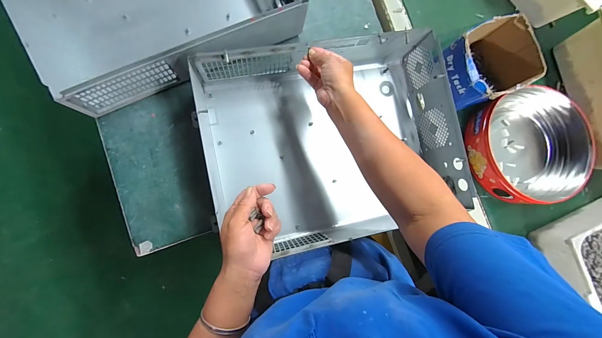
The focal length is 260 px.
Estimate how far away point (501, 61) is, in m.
0.476
